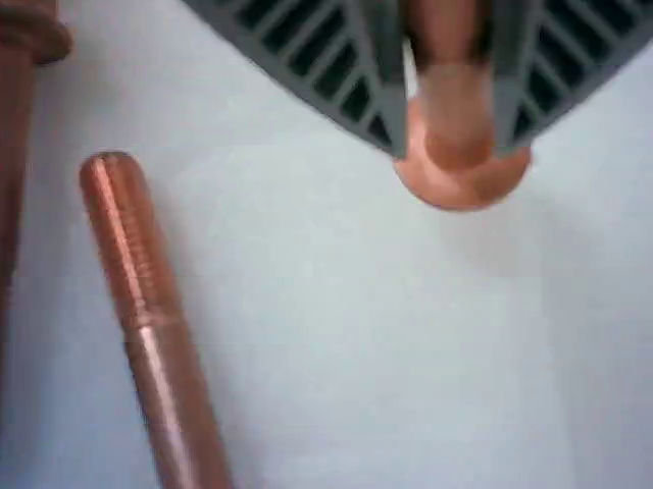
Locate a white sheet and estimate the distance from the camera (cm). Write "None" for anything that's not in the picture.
x=408, y=357, 19 centimeters
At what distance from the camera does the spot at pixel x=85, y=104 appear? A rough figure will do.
around 18 centimeters
